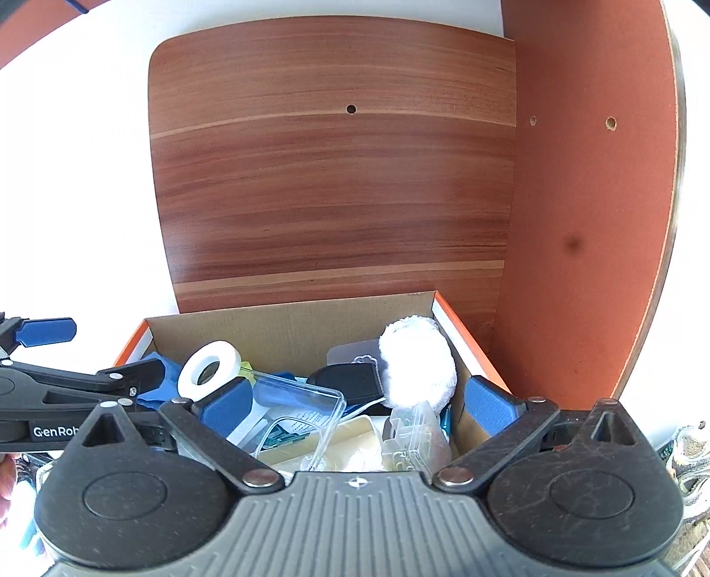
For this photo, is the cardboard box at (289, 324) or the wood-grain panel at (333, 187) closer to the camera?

The wood-grain panel.

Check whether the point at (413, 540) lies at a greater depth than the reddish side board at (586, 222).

No.

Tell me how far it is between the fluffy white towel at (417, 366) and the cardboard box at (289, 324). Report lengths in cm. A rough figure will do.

Approximately 12 cm.

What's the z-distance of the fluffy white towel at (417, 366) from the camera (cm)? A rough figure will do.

Approximately 23 cm.

